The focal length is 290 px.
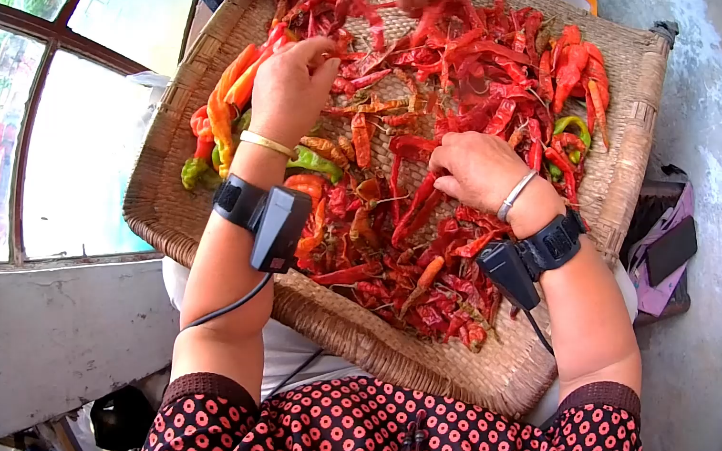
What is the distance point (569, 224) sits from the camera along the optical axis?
0.200 metres

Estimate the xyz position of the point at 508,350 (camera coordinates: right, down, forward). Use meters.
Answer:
(0.176, 0.146, 0.293)

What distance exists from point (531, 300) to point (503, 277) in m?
0.039

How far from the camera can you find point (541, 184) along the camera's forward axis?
0.214 m

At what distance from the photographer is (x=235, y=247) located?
23.0cm

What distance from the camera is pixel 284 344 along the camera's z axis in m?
0.358

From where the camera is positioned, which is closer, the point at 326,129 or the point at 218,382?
the point at 218,382

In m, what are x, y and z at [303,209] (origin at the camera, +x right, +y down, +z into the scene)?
(-0.044, -0.013, 0.219)

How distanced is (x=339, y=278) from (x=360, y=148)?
161 mm

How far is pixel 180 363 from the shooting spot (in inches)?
7.79

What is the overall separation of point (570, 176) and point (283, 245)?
1.056ft

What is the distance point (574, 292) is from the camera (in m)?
0.194

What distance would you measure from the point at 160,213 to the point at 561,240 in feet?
1.532

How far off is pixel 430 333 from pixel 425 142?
0.769 feet

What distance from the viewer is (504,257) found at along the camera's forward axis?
0.730ft

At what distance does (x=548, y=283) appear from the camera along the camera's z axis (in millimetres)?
217

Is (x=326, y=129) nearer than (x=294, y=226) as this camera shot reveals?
No

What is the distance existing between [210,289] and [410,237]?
0.235 metres

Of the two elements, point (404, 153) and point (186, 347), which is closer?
point (186, 347)

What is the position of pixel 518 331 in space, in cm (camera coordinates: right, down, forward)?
(18.7, 12.2, 29.4)

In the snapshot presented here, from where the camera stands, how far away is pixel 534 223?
20.9cm
